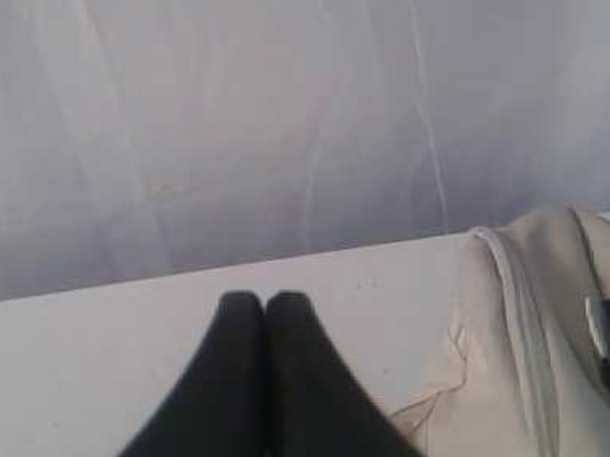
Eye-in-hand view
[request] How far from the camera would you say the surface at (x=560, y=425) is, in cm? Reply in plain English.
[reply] In this image, the depth of the surface at (x=560, y=425) is roughly 31.0 cm.
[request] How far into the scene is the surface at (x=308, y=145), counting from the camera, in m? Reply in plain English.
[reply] Looking through the camera, the surface at (x=308, y=145) is about 0.764 m away.
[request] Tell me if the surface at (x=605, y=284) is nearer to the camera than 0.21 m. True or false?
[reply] False
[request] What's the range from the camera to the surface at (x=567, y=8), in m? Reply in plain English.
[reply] From where the picture was taken, the surface at (x=567, y=8) is about 0.703 m away.
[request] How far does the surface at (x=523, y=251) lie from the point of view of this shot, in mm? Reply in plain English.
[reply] The depth of the surface at (x=523, y=251) is 407 mm.
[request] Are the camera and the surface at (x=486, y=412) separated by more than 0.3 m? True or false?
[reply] True
